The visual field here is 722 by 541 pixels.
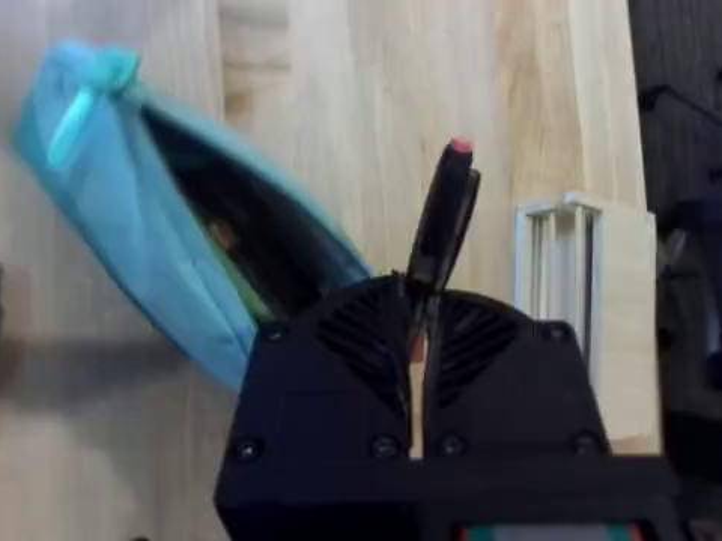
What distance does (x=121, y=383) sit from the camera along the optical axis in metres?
0.321

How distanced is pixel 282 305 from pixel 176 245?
3.53 inches

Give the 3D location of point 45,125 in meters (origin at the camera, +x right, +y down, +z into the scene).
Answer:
(-0.149, -0.069, 0.276)

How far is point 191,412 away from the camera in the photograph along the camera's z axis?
33.5cm

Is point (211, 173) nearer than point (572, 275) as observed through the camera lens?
Yes

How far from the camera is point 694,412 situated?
143.5 centimetres

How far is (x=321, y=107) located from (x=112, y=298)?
18.4cm

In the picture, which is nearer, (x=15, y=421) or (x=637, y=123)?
(x=15, y=421)

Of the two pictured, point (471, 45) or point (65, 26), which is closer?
point (65, 26)

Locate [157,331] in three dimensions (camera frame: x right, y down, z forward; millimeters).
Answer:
(-117, 35, 331)

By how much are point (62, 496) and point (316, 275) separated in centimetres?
17.5

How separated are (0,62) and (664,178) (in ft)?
6.346

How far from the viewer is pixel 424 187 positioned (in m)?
0.422

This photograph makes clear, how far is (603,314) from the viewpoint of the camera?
0.418 m

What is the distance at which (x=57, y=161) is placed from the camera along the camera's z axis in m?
0.265

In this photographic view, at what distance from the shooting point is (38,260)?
0.310m

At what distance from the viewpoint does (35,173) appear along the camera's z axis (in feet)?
1.007
